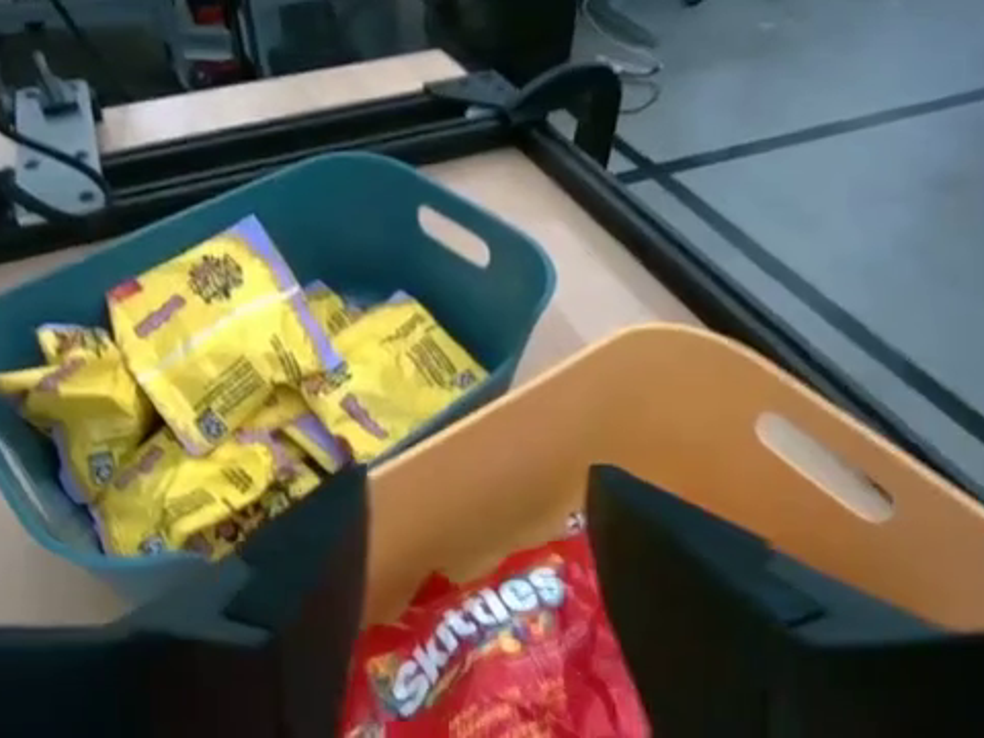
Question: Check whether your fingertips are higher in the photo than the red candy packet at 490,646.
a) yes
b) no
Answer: a

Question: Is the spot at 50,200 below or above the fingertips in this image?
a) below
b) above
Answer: b

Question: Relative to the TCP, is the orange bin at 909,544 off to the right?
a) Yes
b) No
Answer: a

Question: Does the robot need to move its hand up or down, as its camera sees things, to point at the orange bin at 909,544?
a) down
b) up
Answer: a

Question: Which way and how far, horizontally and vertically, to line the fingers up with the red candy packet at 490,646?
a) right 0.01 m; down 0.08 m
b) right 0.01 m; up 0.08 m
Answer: a

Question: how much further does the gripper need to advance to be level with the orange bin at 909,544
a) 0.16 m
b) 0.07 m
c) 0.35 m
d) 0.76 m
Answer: b

